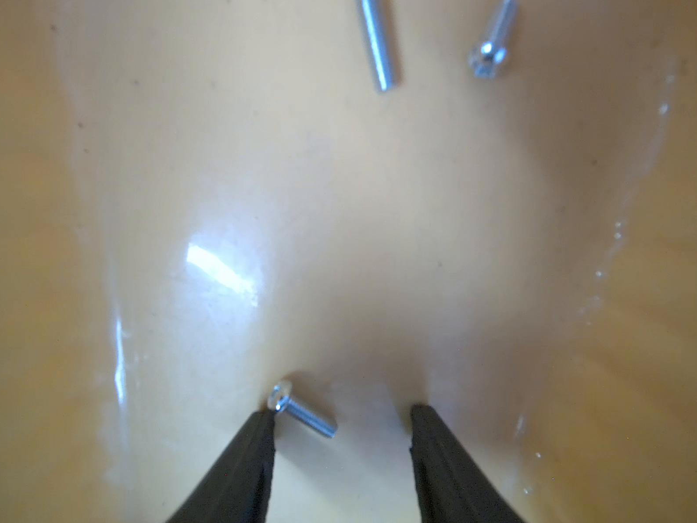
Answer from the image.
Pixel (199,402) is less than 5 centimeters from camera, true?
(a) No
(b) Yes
a
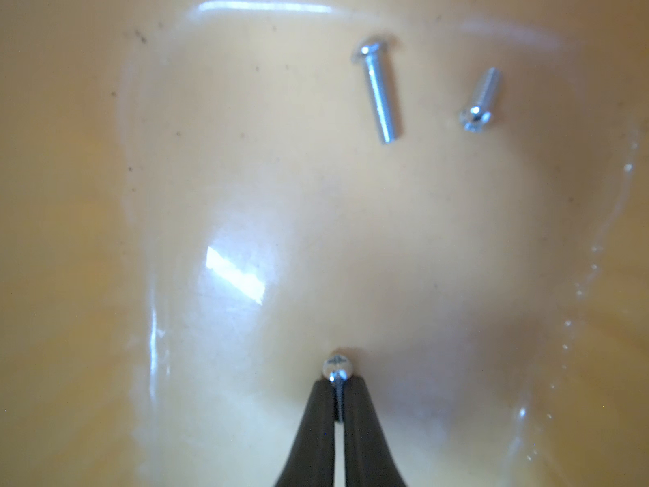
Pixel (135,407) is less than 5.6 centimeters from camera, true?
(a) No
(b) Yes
a
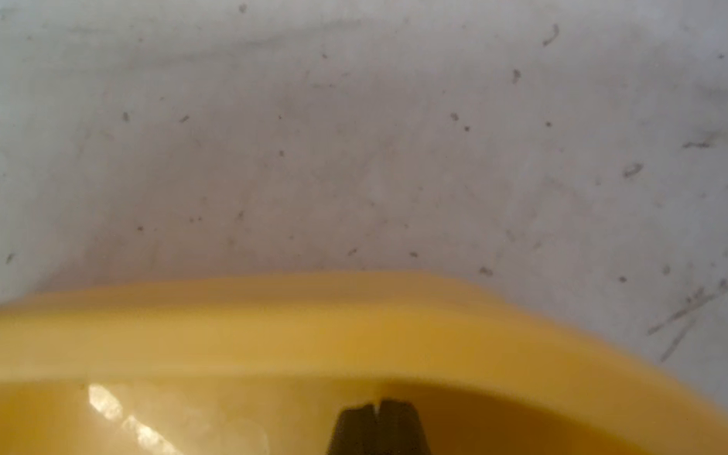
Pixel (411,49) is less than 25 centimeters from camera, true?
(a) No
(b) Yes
b
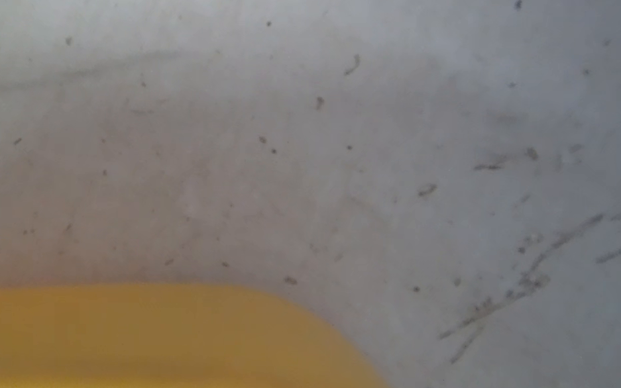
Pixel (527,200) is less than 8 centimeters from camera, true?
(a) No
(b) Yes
a
